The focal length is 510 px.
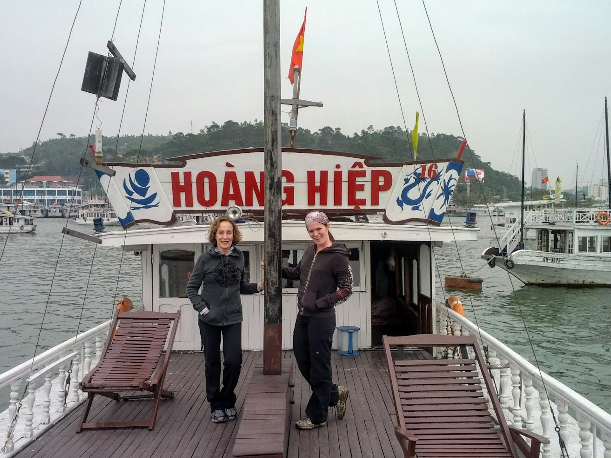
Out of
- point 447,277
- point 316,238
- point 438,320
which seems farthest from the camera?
point 447,277

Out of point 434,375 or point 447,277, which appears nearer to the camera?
point 434,375

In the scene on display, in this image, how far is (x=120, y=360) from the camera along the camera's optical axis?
16.3 ft

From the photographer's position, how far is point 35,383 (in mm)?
5161

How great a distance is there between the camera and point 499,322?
1977cm

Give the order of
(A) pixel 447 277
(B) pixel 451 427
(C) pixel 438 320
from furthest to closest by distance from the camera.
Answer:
(A) pixel 447 277, (C) pixel 438 320, (B) pixel 451 427

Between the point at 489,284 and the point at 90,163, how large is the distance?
2797 cm

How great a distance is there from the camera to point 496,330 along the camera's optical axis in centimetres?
1833

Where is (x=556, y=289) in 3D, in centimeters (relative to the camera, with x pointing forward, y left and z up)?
(2834, -1372, -332)

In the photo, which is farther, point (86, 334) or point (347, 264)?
point (86, 334)

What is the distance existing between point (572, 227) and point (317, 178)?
27.0 m

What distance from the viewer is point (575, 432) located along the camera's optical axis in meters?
6.10

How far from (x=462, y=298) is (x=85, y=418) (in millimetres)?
23197

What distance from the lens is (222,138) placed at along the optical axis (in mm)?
33975

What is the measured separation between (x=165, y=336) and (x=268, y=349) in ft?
3.79

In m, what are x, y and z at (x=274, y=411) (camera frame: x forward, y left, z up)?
(4.08, 0.24, -1.46)

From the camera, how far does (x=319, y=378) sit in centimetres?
428

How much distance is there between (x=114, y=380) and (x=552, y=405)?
526cm

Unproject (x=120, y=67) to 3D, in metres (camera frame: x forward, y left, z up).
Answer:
(5.35, 1.93, 1.68)

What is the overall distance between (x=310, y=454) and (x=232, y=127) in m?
36.6

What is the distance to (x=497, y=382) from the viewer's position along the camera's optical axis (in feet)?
19.8

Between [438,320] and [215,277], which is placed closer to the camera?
[215,277]

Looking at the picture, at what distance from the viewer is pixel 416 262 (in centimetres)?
823
